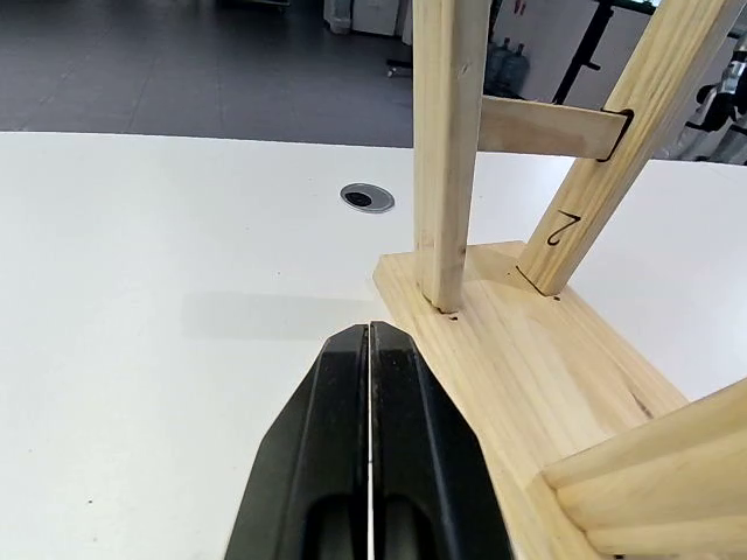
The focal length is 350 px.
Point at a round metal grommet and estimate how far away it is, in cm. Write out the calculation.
Position in the image: (369, 198)
Edge pixels: (342, 198), (393, 198)
Apparent size = 393 − 342 = 51 px
Actual size ≈ 5.6 cm
Depth = focal length × actual size / apparent size = 350 × 5.6 / 51 = 38.4 cm
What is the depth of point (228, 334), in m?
0.23
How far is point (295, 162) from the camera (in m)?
0.41
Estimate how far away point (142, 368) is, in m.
0.21
